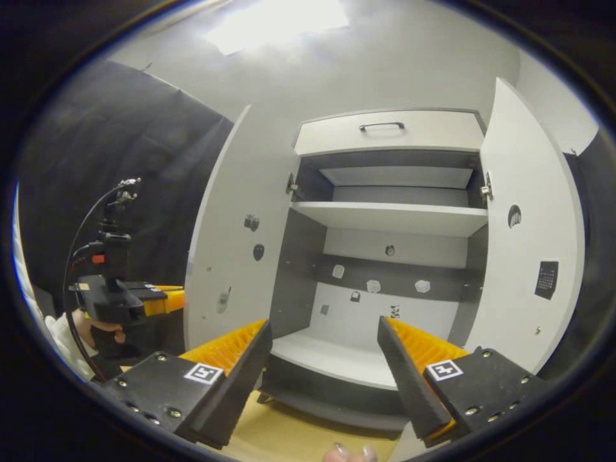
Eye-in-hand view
the white shoe cabinet @ x=392, y=218 depth estimate (m): 0.451
spatial distance the white shoe cabinet @ x=392, y=218 to the black handle @ x=382, y=126 (m): 0.265
distant one of the surface at x=196, y=310, the black handle @ x=382, y=126: black handle @ x=382, y=126
the surface at x=370, y=161 vs the surface at x=310, y=319 closest: surface at x=370, y=161
the surface at x=245, y=310 depth from viewpoint (m): 0.386
